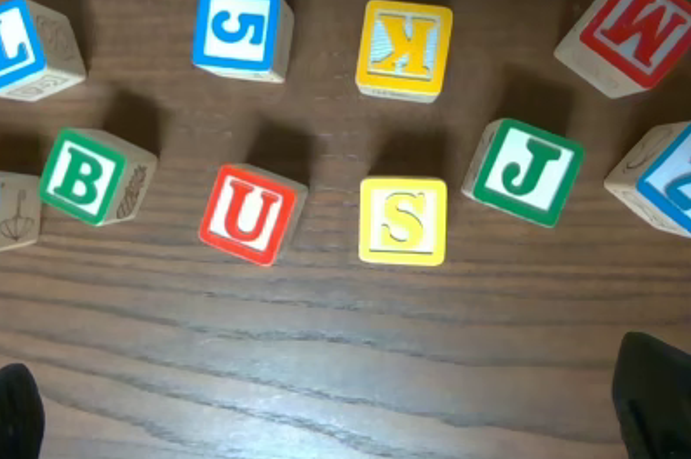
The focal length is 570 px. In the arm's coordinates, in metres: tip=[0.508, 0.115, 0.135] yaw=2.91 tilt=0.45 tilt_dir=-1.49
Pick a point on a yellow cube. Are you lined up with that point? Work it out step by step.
Yellow cube: pixel (402, 230)
Where the gripper would land: (360, 279)
Error right in the image ≈ 0.016 m
Error up in the image ≈ 0.022 m
Image right, in the arm's axes = (cos(yaw), sin(yaw)) = (cos(2.91), sin(2.91)) = (-0.973, 0.230)
Image up, in the arm's axes = (-sin(yaw), cos(yaw)) = (-0.230, -0.973)
Move = error right × image right + error up × image up = 0.016 × (-0.973, 0.230) + 0.022 × (-0.230, -0.973) = (-0.021, -0.018) m
Goal = tip + move = (0.508, 0.115) + (-0.021, -0.018) = (0.487, 0.097) m
Length of the move = √((-0.021)² + (-0.018)²) = 0.028 m
Lined up (within 0.02 m)? 0.028 ≥ 0.02, so no
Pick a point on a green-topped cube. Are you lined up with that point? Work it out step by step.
Green-topped cube: pixel (526, 164)
Where the gripper would land: (360, 279)
Error right in the image ≈ 0.058 m
Error up in the image ≈ 0.046 m
Image right, in the arm's axes = (cos(yaw), sin(yaw)) = (cos(2.91), sin(2.91)) = (-0.973, 0.230)
Image up, in the arm's axes = (-sin(yaw), cos(yaw)) = (-0.230, -0.973)
Move = error right × image right + error up × image up = 0.058 × (-0.973, 0.230) + 0.046 × (-0.230, -0.973) = (-0.067, -0.031) m
Goal = tip + move = (0.508, 0.115) + (-0.067, -0.031) = (0.441, 0.084) m
Length of the move = √((-0.067)² + (-0.031)²) = 0.074 m
Lined up (within 0.02 m)? 0.074 ≥ 0.02, so no
